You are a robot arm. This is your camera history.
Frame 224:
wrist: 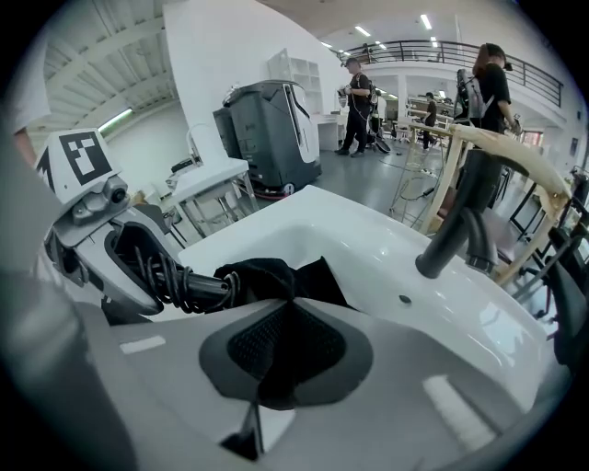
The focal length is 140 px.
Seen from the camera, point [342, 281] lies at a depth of 28 centimetres.
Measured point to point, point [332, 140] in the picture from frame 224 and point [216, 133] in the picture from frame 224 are 230 centimetres apart.
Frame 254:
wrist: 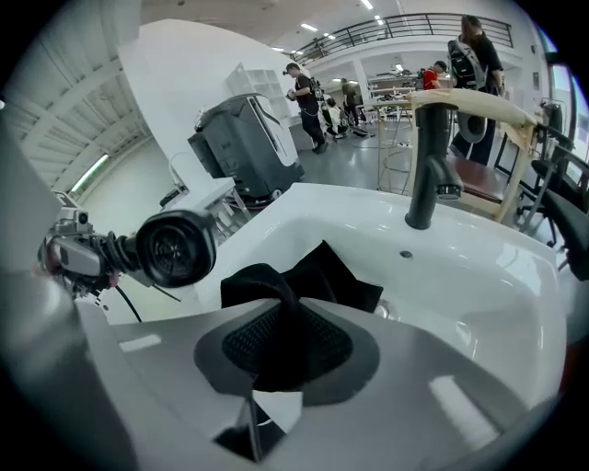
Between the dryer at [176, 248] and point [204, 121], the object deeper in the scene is point [204, 121].
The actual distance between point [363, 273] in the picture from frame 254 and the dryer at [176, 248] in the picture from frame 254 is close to 34 centimetres.
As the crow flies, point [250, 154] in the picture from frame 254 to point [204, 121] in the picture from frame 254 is 55 centimetres.
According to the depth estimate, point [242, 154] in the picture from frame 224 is 133 centimetres from the camera.
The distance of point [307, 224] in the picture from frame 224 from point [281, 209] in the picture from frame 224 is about 9 centimetres.
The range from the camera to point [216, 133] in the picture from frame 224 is 116 centimetres.
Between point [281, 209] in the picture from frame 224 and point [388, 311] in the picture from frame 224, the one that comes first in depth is point [388, 311] in the picture from frame 224.
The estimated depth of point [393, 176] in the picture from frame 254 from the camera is 120 centimetres.
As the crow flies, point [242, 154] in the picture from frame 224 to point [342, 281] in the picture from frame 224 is 154 centimetres.
